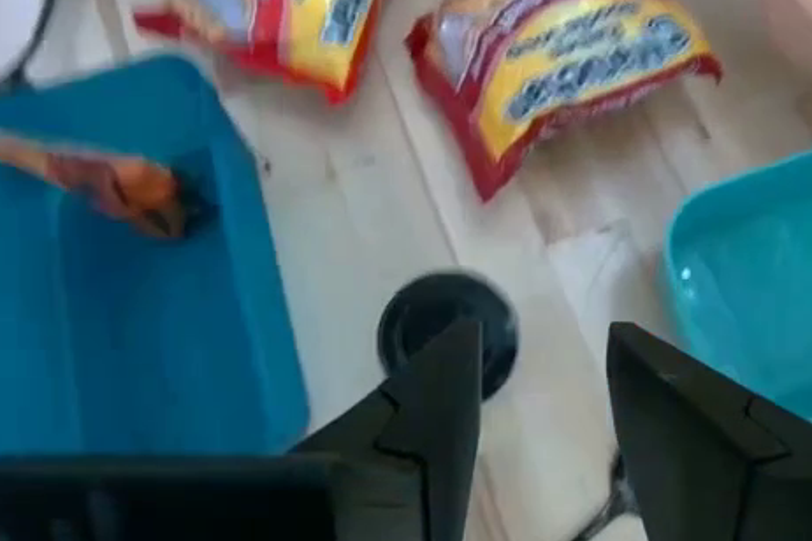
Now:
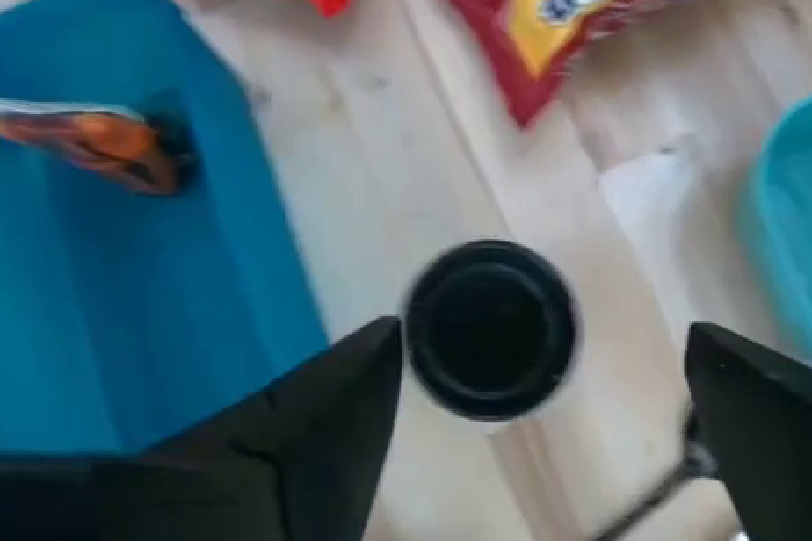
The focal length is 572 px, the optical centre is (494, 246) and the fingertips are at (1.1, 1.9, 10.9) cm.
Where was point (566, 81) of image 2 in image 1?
[521, 167]
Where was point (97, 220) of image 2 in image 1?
[102, 257]
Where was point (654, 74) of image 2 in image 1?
[595, 170]
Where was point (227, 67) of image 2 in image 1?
[243, 140]
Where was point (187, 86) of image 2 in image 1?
[214, 149]
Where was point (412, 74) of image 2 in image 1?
[397, 157]
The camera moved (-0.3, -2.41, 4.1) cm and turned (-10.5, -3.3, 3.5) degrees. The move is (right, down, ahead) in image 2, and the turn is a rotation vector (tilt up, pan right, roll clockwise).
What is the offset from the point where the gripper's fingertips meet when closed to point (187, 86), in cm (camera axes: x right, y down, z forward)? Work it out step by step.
Match in image 1: (214, 149)
Lens distortion: small
Corrected for the turn = (214, 149) rotated by (10.5, 3.3, -3.5) degrees = (233, 58)
Disparity in x = 233 - 187 = 46 px
Pixels from centre = 233 - 494 = -261 px
Depth = (focal length × move right - pixels from centre × move ahead) / disparity = (572 × (-0.3) - (-261) × 4.1) / 46 = (-171.6 - (-1070.1)) / 46 = 898.5 / 46 = 19.5 cm
Right of the camera = (x - centre x) × depth / focal length = (187 - 494) × 19.5 / 572 = -10.5 cm
Down from the camera = (y - centre y) × depth / focal length = (86 - 246) × 19.5 / 572 = -5.5 cm
From the fingertips = (right, down, depth) - fingertips = (-10.5, -5.5, 19.5) - (1.1, 1.9, 10.9) = (-11.6, -7.4, 8.6) cm
Between the fingers? no
